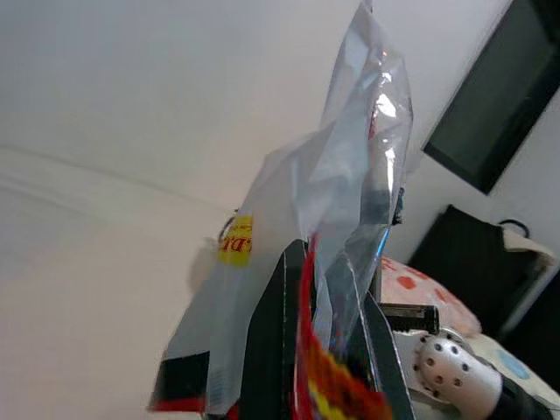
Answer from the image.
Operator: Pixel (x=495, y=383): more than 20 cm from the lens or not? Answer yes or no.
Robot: yes
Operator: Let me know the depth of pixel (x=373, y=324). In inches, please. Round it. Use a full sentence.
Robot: Measured from the camera, pixel (x=373, y=324) is 3 in away.
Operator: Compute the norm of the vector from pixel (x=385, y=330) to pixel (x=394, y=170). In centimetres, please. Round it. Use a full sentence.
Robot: Pixel (x=385, y=330) and pixel (x=394, y=170) are 5 cm apart.
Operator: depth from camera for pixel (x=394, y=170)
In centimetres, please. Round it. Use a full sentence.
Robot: In this image, the depth of pixel (x=394, y=170) is roughly 10 cm.
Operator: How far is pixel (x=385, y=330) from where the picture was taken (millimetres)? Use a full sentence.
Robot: Pixel (x=385, y=330) sits 71 mm from the camera.
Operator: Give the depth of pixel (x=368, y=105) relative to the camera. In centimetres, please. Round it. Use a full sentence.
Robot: The camera is separated from pixel (x=368, y=105) by 11 cm.
